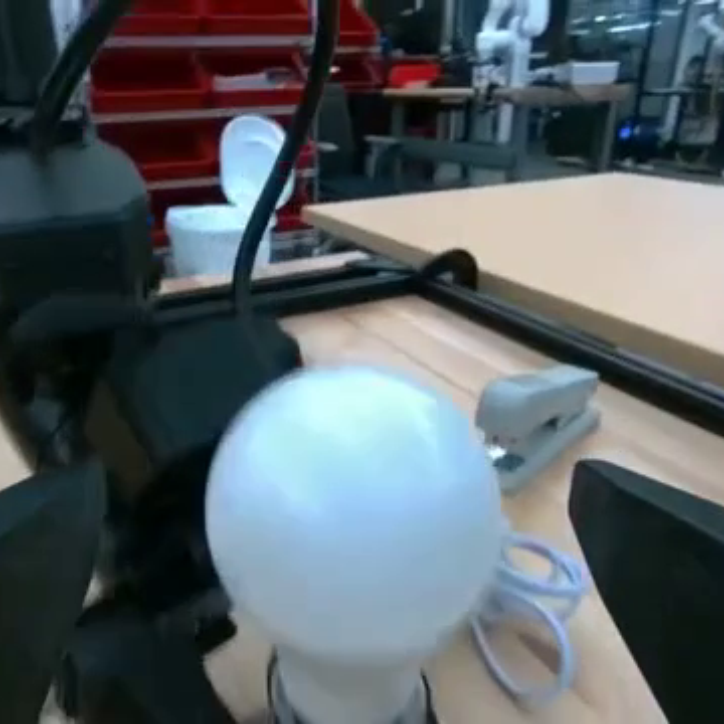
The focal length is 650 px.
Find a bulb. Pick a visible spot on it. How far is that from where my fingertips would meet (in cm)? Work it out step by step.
Where the fingertips would meet: at (338, 472), depth ≈ 10.9 cm
Bulb: at (352, 523), depth ≈ 12.1 cm
Forward = object depth − fingertip depth = 12.1 − 10.9 = 1.2 cm
Right of the fingertips ≈ 0.4 cm
Down from the fingertips ≈ 1.2 cm
Straight-line distance = √(forward² + right² + down²) = √(1.2² + 0.4² + 1.2²) = 1.7 cm
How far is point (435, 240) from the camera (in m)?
0.812
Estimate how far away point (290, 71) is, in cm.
308.8
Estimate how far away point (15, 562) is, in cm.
7.5
